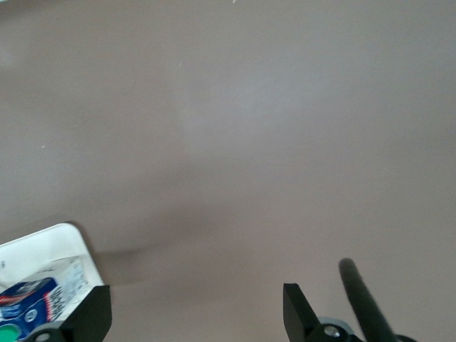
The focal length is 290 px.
fingertips to the milk at pixel (17, 306) (cm)	41
